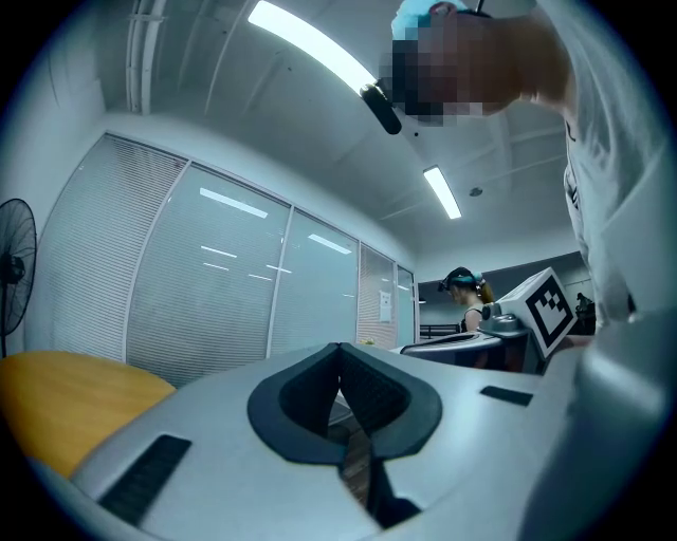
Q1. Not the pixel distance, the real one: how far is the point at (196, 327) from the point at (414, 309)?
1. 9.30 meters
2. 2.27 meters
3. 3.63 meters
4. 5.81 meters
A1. 3

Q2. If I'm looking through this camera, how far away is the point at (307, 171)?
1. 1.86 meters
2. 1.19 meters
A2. 1

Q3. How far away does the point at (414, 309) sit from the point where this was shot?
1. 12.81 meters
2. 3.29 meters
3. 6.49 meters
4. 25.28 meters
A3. 2

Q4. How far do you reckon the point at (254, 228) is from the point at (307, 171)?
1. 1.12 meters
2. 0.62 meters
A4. 1

